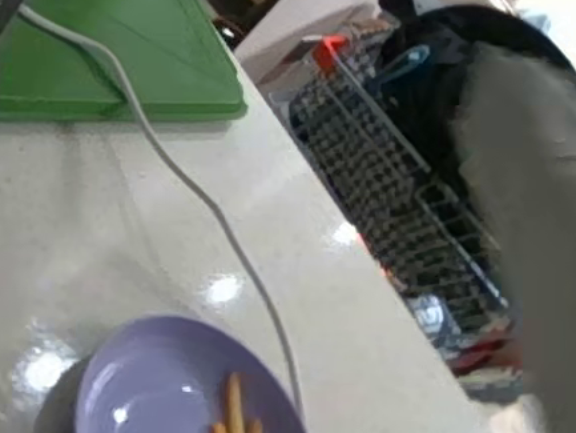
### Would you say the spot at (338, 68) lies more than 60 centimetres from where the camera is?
Yes

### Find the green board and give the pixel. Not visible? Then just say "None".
(112, 24)

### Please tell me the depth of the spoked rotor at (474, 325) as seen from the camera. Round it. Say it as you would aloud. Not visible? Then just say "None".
None

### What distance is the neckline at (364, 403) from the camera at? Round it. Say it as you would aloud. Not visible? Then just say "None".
None

